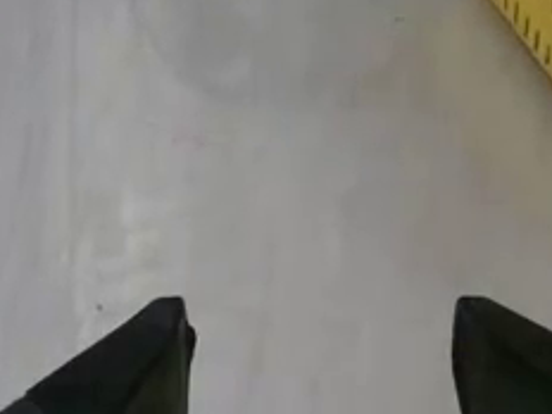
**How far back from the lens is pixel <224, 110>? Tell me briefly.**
Pixel <224, 110> sits about 27.7 centimetres away.

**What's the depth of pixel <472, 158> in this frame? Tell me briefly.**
Its depth is about 26.1 centimetres.

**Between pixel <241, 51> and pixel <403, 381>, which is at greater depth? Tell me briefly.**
Pixel <241, 51>, it's more distant.

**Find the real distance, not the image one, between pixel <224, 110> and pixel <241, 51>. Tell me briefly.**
Looks like 2.9 centimetres.

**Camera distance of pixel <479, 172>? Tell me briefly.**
Estimated at 25.8 centimetres.

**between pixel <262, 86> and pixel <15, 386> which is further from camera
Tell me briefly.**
Pixel <262, 86> is further.

